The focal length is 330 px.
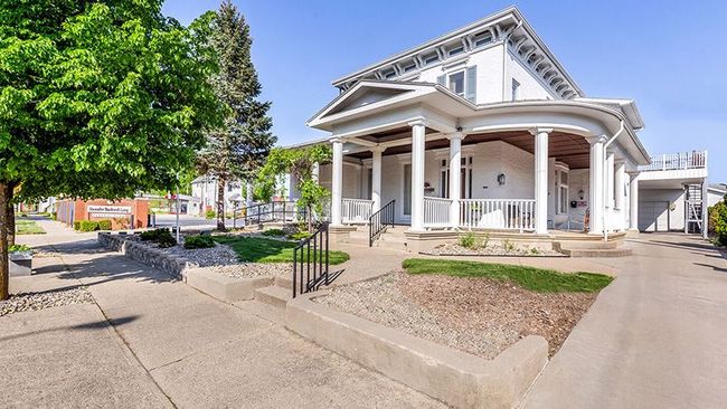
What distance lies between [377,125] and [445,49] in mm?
5256

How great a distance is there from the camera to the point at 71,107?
4.02 m

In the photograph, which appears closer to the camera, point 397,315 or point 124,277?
point 397,315

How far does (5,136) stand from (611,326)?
7.44 meters

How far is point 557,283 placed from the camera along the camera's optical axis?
217 inches

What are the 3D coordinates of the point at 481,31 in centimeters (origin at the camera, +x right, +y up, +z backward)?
(420, 615, -1172)

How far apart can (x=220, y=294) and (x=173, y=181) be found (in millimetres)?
2340

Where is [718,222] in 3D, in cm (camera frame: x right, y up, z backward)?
(1238, -64, -1147)

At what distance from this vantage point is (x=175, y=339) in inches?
150

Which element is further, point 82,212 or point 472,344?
point 82,212

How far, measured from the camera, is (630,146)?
42.4 ft

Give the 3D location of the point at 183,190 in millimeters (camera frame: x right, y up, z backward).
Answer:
(-3800, 296, -6965)

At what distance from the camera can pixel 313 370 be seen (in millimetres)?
3090

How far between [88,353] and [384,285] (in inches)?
147

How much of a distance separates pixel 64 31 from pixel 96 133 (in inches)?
61.0

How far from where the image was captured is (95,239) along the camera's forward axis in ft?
45.1

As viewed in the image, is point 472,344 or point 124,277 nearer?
point 472,344

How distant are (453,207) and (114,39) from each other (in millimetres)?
8667

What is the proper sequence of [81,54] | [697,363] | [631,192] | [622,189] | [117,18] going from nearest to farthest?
[697,363]
[81,54]
[117,18]
[622,189]
[631,192]

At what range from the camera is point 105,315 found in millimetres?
4574

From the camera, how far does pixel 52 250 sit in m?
10.4

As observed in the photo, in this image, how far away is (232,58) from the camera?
17500 millimetres

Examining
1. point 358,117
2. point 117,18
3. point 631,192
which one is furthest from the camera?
point 631,192
